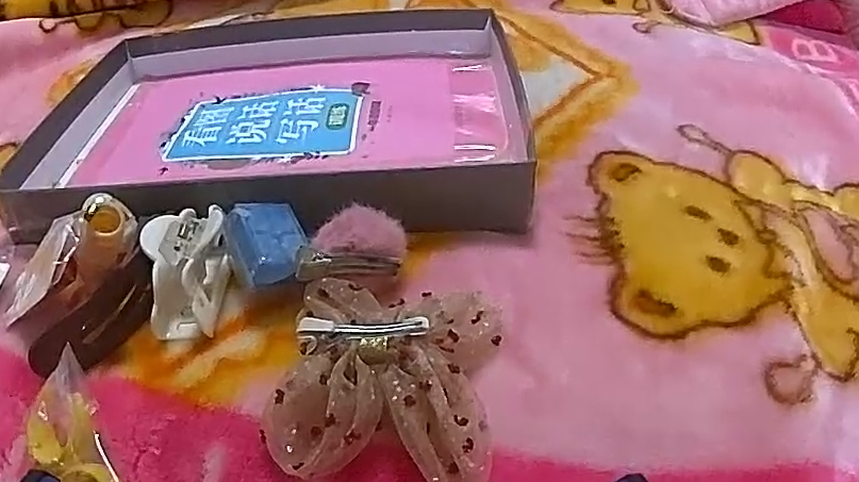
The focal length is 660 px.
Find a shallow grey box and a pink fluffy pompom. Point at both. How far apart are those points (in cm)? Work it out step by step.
Shallow grey box: at (475, 196), depth ≈ 30.6 cm
Pink fluffy pompom: at (356, 230), depth ≈ 28.0 cm
Difference across the image ≈ 6.1 cm
Depth difference = 30.6 − 28.0 = 2.6 cm
Distance = √(difference across the image² + depth difference²) = √(6.1² + 2.6²) = 6.6 cm
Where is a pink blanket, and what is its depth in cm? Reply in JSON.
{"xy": [776, 297], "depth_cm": 24.9}
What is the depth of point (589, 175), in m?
0.346
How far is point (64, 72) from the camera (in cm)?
55.2
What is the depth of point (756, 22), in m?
0.482
